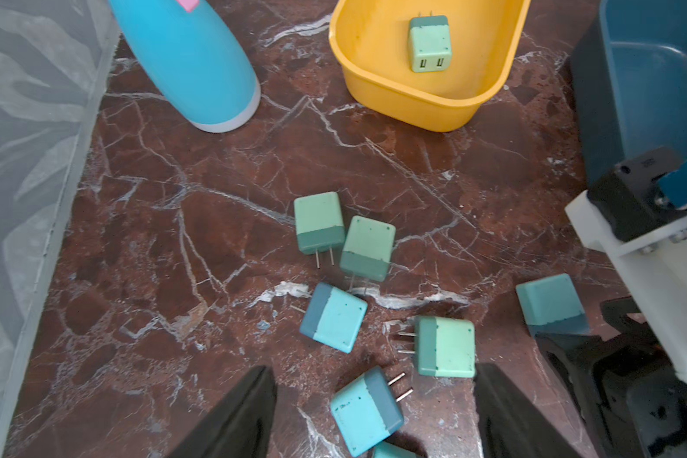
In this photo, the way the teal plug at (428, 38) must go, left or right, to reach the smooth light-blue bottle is left.
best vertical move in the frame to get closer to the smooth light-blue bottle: up
